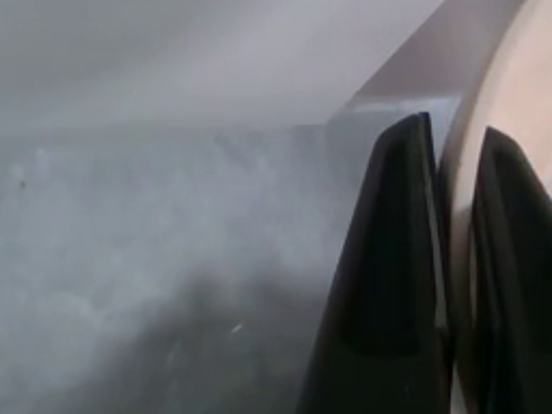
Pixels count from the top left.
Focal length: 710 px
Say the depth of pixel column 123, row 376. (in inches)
28.5 inches
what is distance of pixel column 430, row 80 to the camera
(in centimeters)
67.4 centimeters
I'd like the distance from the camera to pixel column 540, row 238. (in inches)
3.3 inches
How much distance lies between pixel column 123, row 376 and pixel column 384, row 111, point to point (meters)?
0.393 meters
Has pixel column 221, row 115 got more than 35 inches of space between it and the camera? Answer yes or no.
no
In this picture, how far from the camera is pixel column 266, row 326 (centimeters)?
75.1 centimeters
